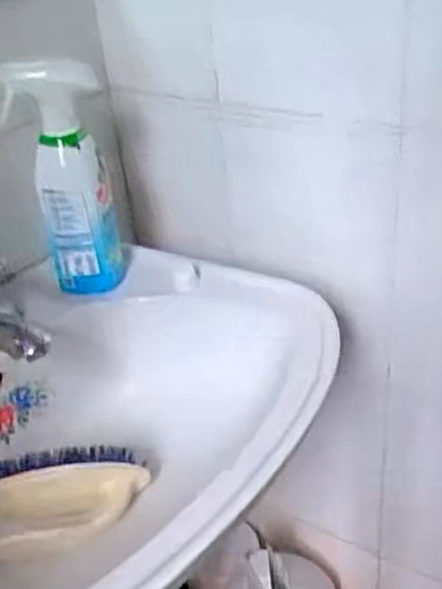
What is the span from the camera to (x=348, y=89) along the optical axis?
680mm

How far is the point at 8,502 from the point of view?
0.629 meters

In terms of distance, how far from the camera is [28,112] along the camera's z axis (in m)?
0.692

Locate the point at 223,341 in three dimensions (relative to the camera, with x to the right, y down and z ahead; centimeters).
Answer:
(0.2, 4.7, 72.6)

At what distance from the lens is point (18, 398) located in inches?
27.67

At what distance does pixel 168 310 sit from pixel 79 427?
15.1cm

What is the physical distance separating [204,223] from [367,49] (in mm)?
293

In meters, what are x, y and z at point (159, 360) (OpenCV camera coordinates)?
(-0.063, 0.067, 0.737)

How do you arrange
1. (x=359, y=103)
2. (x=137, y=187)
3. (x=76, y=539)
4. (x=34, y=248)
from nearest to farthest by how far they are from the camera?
1. (x=76, y=539)
2. (x=359, y=103)
3. (x=34, y=248)
4. (x=137, y=187)

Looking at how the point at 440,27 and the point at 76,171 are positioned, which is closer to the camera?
the point at 440,27

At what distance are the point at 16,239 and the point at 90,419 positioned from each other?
205 mm

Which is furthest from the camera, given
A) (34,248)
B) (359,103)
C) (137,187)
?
(137,187)

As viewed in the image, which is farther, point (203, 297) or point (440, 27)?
point (203, 297)

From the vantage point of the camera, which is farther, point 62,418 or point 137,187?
point 137,187

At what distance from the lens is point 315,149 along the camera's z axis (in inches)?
29.61

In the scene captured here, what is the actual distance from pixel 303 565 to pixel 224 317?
43.3 cm

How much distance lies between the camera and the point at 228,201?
0.835 meters

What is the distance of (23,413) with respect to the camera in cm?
70.5

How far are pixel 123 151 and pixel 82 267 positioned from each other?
0.693ft

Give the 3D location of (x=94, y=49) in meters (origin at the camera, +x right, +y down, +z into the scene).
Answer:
(-0.137, -0.267, 0.813)

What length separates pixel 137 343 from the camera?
2.416 ft

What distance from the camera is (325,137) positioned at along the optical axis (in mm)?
735

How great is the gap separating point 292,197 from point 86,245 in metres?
0.234
